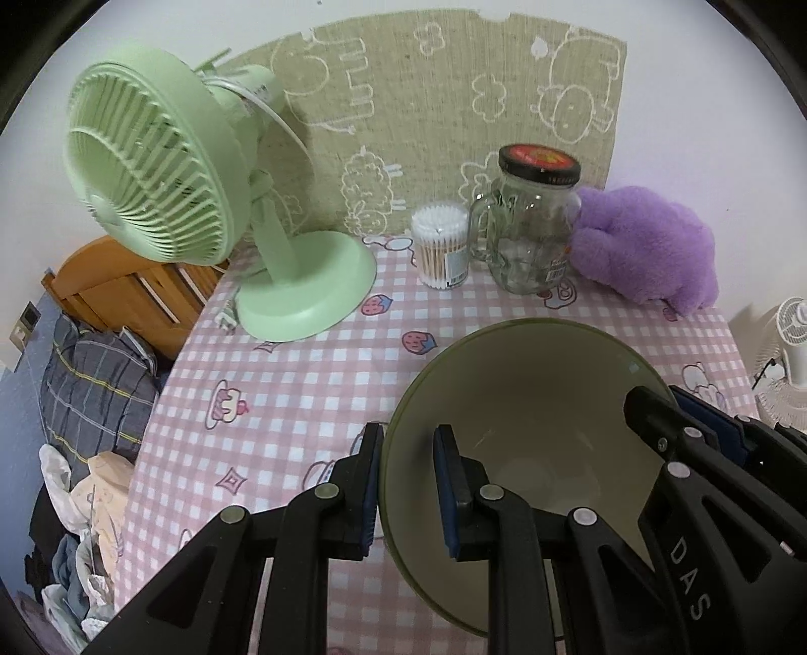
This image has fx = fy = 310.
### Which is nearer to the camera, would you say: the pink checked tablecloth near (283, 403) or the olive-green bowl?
The olive-green bowl

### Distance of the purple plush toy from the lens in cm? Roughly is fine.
24 centimetres

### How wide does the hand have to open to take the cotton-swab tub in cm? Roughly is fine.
5 centimetres

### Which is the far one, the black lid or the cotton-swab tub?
The cotton-swab tub

